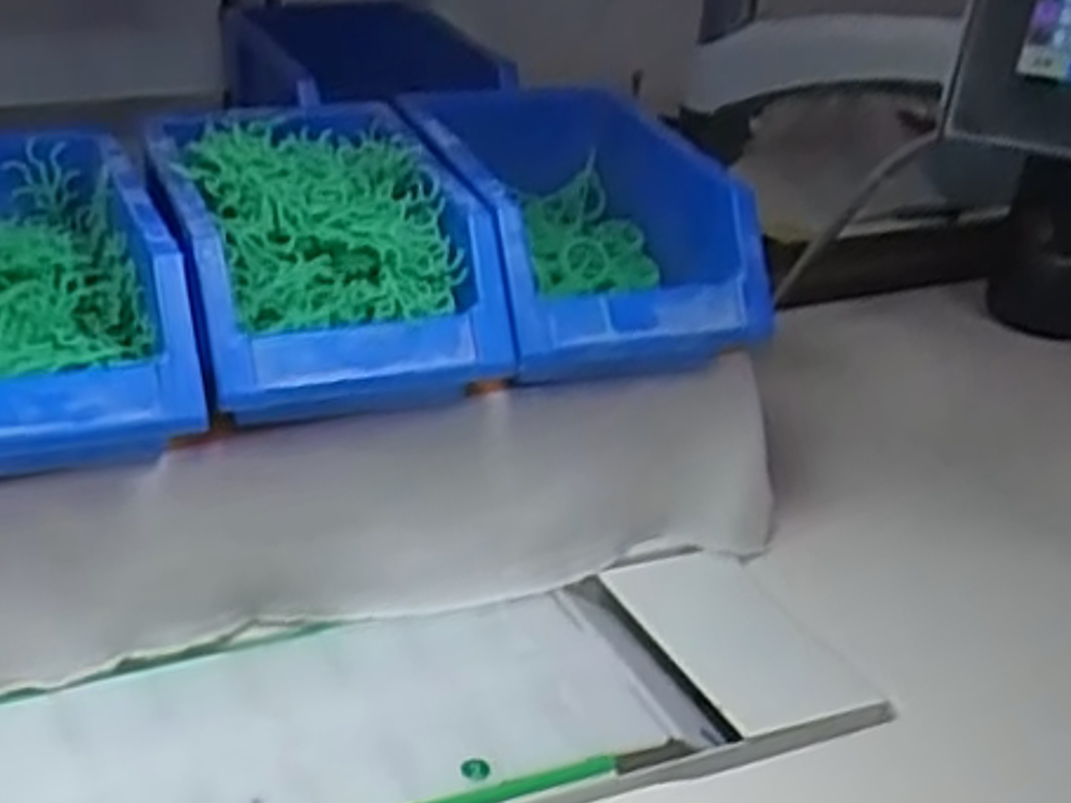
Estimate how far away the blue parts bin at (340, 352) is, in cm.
58.3
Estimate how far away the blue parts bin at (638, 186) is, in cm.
63.9
